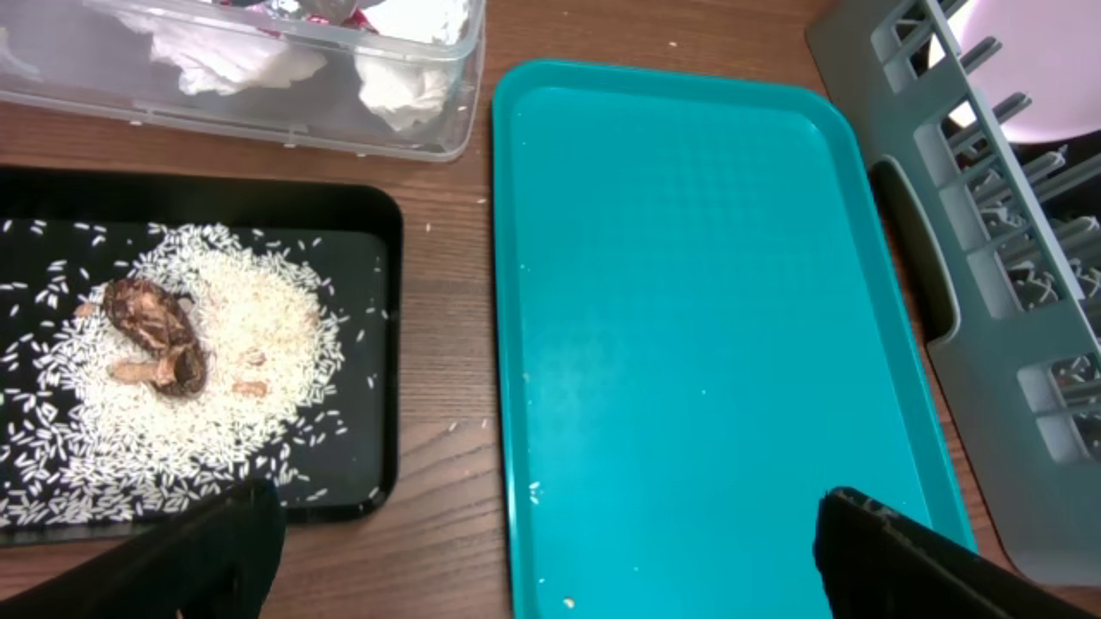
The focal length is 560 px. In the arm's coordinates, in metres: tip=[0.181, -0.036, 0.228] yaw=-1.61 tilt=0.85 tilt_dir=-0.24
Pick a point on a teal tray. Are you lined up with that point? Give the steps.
Teal tray: pixel (716, 392)
Going straight down, the gripper lands at: (452, 519)
Error right in the picture ≈ 0.167 m
Error up in the picture ≈ 0.081 m
Picture right, in the arm's axes = (cos(yaw), sin(yaw)) = (cos(-1.61), sin(-1.61)) = (-0.039, -0.999)
Picture up, in the arm's axes = (-sin(yaw), cos(yaw)) = (0.999, -0.039)
Move = error right · picture right + error up · picture up = 0.167 · (-0.039, -0.999) + 0.081 · (0.999, -0.039) = (0.074, -0.170) m
New position = tip + move = (0.181, -0.036) + (0.074, -0.170) = (0.255, -0.206) m
Length of the move = √(0.074² + (-0.170)²) = 0.185 m
Lined up (within 0.02 m)? 0.185 ≥ 0.02, so no
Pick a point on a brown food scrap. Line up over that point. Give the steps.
Brown food scrap: pixel (143, 310)
Going straight down, the gripper lands at: (452, 519)
Error right in the picture ≈ -0.169 m
Error up in the picture ≈ 0.099 m
Picture right, in the arm's axes = (cos(yaw), sin(yaw)) = (cos(-1.61), sin(-1.61)) = (-0.039, -0.999)
Picture up, in the arm's axes = (-sin(yaw), cos(yaw)) = (0.999, -0.039)
Move = error right · picture right + error up · picture up = -0.169 · (-0.039, -0.999) + 0.099 · (0.999, -0.039) = (0.105, 0.165) m
New position = tip + move = (0.181, -0.036) + (0.105, 0.165) = (0.286, 0.129) m
Length of the move = √(0.105² + 0.165²) = 0.196 m
Lined up already (within 0.02 m)? 0.196 ≥ 0.02, so no
